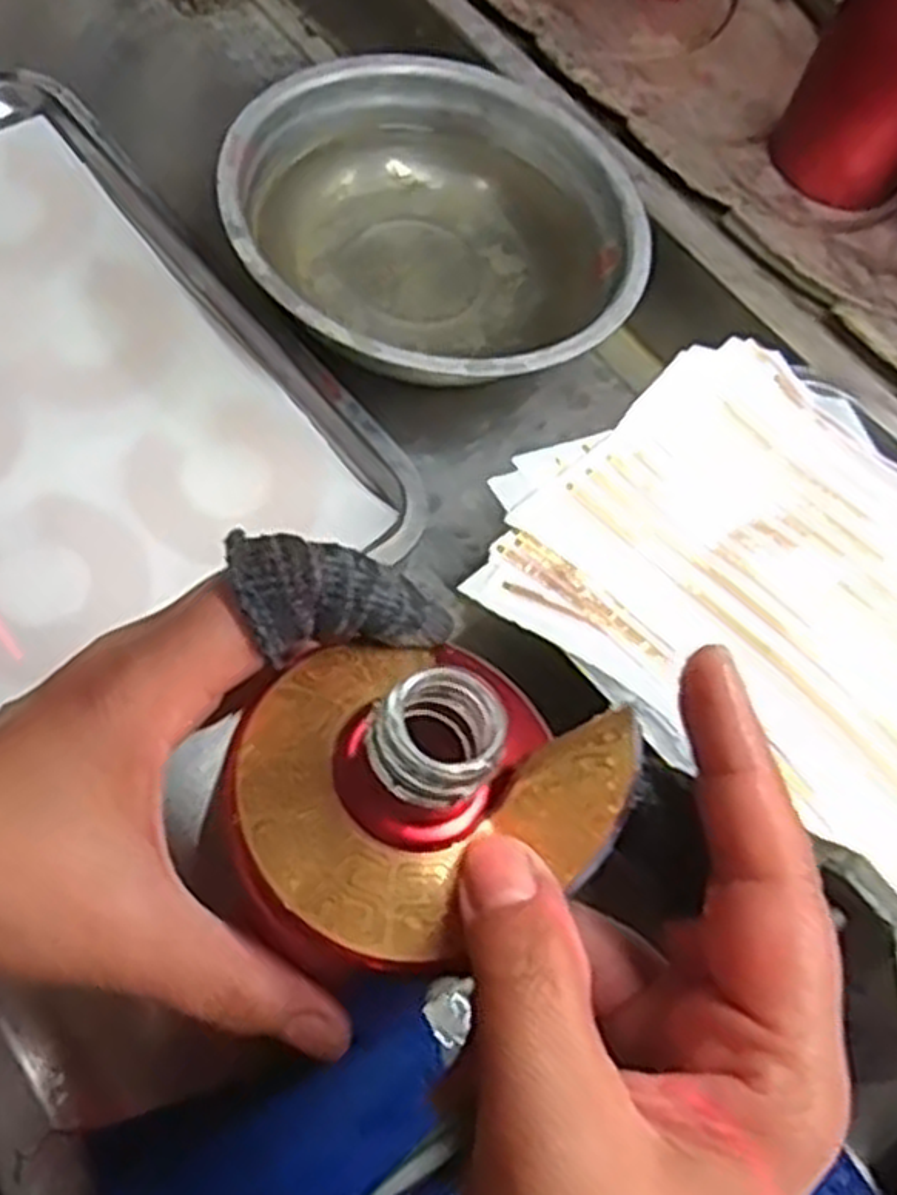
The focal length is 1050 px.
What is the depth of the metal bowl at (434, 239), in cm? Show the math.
Edge pixels: (218, 212), (647, 215)
Real size ≈ 20.5 cm
Size in the image = √((647 - 218)² + (215 - 212)²) = 429 px
Depth = focal length × real size / size in the image = 1050 × 20.5 / 429 = 50.2 cm
